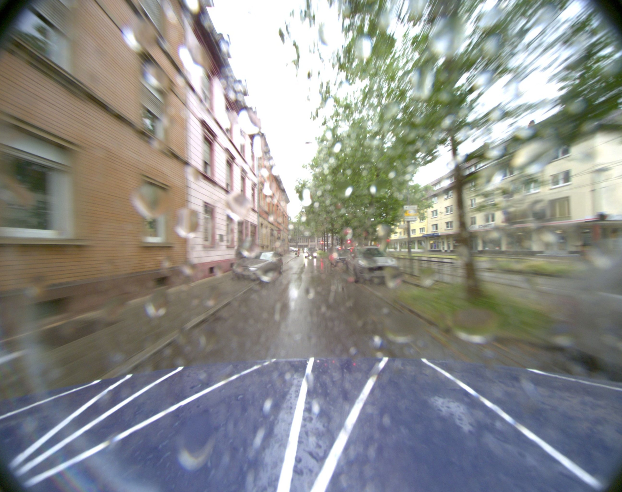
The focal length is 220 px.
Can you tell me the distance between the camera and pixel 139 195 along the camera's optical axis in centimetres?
617

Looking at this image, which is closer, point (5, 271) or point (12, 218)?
point (5, 271)

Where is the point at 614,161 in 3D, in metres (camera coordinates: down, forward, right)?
(-7.61, 19.15, 26.49)

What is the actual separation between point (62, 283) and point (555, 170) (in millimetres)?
35676

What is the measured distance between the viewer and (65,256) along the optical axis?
14.0ft

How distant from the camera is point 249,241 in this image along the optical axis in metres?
17.4

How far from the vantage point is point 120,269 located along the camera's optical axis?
5.51 m

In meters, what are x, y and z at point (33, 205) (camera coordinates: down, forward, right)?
(-0.86, 4.39, -5.60)

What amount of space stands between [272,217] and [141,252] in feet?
72.9

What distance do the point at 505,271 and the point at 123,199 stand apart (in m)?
16.8

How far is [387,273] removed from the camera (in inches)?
334

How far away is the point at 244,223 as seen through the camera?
53.1ft

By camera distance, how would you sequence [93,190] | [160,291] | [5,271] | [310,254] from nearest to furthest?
[5,271], [93,190], [160,291], [310,254]

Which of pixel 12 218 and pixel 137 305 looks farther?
pixel 137 305

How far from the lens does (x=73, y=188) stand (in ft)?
14.5

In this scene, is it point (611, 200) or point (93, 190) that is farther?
point (611, 200)

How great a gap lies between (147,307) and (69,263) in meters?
1.92

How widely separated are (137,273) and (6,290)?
260 centimetres

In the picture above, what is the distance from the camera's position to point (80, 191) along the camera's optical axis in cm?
461

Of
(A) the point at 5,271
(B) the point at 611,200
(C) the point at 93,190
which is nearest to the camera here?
(A) the point at 5,271

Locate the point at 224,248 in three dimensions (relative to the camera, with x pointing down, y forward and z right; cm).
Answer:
(-2, 1217, -488)

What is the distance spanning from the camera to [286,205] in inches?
1844

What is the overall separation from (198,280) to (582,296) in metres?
10.2
